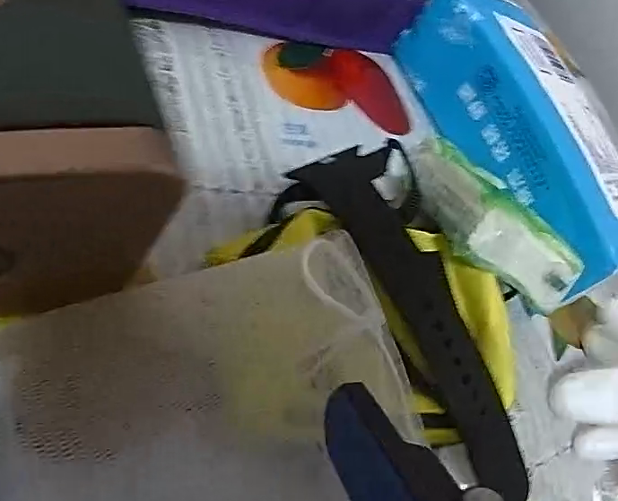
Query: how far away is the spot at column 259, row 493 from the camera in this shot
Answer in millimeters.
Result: 132 mm
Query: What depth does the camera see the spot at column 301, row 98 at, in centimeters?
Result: 22.5 cm
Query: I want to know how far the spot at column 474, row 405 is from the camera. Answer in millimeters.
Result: 159 mm
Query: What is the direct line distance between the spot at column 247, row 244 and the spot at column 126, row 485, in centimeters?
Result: 7.7 cm
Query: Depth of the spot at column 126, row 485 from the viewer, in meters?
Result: 0.118 m
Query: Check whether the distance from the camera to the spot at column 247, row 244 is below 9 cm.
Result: No
